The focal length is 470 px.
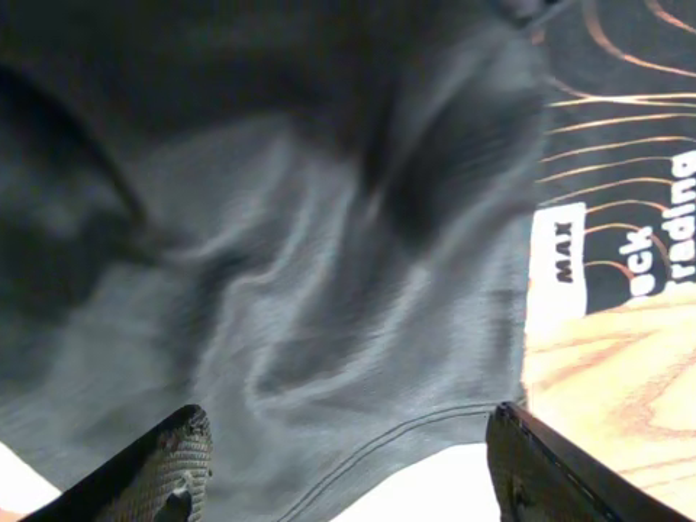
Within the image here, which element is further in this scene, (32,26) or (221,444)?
(221,444)

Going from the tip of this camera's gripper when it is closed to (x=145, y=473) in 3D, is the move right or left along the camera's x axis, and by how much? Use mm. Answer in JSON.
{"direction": "left", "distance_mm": 29}

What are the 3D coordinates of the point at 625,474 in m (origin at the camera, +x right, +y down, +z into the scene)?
(0.121, 0.093, 0.202)

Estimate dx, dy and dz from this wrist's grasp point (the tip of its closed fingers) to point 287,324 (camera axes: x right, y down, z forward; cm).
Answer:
(-1.7, -1.6, 4.0)

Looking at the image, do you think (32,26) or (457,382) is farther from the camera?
(457,382)

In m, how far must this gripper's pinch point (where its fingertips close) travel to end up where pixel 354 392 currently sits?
0.057

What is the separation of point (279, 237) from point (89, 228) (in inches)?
1.79

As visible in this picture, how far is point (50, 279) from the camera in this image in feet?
0.382

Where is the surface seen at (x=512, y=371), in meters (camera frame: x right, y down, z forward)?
(0.057, 0.038, 0.162)

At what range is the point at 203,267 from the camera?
123 millimetres

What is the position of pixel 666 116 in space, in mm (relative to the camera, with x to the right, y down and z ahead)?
(89, -40, 130)

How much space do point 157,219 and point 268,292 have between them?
3.4 centimetres

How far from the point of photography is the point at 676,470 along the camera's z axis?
208 millimetres

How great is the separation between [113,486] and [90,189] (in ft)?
0.237

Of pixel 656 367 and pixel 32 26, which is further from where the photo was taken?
pixel 656 367

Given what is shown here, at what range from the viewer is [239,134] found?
0.110 meters

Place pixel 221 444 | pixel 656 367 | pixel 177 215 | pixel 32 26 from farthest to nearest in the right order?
pixel 656 367 > pixel 221 444 > pixel 177 215 > pixel 32 26

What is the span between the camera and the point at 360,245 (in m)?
0.129

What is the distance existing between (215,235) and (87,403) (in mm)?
64

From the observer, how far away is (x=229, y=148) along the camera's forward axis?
0.111 m

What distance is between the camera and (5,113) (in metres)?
0.099

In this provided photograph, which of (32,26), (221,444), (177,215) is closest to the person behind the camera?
(32,26)

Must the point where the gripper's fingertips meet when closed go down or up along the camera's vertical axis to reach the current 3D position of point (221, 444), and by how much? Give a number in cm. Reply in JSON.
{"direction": "down", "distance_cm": 2.5}

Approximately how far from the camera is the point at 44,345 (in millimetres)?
124

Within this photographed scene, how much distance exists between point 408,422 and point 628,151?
109 millimetres

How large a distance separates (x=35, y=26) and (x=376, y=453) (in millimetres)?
154

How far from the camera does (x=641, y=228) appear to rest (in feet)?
0.476
